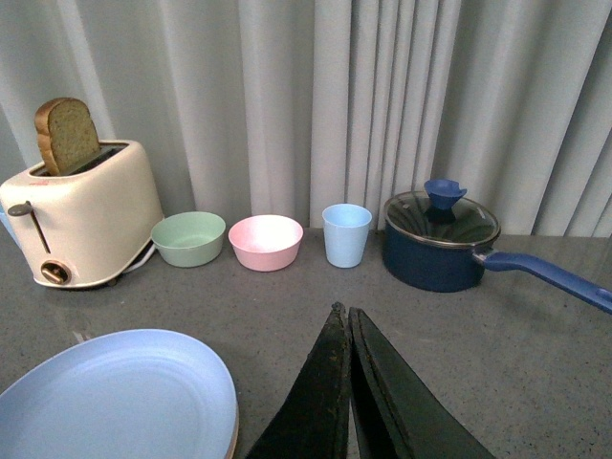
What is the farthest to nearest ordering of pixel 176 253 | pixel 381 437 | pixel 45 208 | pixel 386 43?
pixel 176 253
pixel 386 43
pixel 45 208
pixel 381 437

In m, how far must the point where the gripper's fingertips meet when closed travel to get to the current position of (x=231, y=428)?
0.295

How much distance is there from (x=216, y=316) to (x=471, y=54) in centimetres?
54.3

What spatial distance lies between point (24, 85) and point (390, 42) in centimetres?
57.2

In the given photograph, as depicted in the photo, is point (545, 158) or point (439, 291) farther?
point (545, 158)

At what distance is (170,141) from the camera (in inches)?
26.67

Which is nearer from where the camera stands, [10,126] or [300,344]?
[300,344]

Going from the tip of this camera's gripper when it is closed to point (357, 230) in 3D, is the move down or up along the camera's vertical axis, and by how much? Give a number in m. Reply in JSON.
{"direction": "up", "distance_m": 0.027}

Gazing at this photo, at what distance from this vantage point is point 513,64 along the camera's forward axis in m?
0.561

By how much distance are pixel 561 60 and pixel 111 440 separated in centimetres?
73.5

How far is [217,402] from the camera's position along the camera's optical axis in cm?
37.2

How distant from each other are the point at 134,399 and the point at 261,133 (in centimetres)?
41.9

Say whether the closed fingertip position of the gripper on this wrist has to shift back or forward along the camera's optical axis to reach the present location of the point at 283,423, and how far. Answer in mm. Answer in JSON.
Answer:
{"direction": "back", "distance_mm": 39}

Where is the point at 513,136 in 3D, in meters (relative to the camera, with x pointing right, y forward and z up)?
(0.355, 0.646, 0.167)

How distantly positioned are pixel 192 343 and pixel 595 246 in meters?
0.711

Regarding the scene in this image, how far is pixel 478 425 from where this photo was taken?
0.375 meters

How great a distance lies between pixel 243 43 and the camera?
1.822ft

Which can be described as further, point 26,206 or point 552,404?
point 26,206

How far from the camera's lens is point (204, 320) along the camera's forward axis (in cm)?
50.4

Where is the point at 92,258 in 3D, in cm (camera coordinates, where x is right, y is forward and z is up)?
(-29.5, 52.1, -3.4)

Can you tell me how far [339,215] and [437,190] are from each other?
157 mm

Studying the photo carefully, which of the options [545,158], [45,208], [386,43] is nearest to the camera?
[45,208]

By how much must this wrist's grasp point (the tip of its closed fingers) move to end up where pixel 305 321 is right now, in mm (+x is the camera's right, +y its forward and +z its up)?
(-9, 403, -93)

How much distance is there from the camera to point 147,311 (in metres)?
0.519

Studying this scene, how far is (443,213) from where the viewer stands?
1.897 feet

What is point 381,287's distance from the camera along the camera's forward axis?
568 millimetres

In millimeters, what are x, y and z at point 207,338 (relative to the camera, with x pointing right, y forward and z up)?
(-123, 476, -131)
